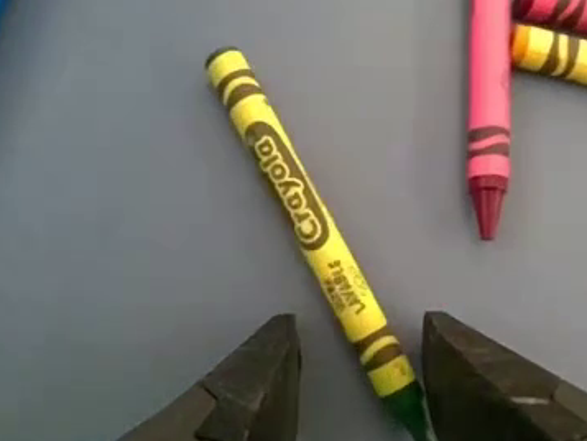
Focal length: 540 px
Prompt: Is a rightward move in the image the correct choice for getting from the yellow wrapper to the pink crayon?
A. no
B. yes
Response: B

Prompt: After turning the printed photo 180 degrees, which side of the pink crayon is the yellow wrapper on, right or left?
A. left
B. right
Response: B

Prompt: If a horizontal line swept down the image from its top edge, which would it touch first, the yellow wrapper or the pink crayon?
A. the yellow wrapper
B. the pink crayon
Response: B

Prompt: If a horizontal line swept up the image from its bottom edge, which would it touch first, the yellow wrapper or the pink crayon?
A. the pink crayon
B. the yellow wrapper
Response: B

